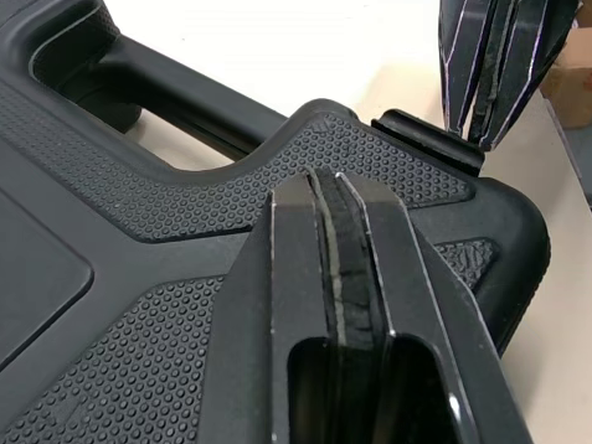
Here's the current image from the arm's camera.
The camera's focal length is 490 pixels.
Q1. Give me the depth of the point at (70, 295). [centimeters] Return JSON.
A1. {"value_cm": 10.9}

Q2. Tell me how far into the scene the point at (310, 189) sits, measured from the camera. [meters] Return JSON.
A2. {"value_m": 0.097}

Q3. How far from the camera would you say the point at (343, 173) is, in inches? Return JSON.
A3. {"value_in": 4.4}

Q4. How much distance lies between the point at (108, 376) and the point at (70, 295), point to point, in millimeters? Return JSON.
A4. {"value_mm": 22}

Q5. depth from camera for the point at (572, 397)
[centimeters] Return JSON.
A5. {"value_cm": 13.4}

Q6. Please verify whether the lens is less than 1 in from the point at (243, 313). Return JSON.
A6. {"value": false}

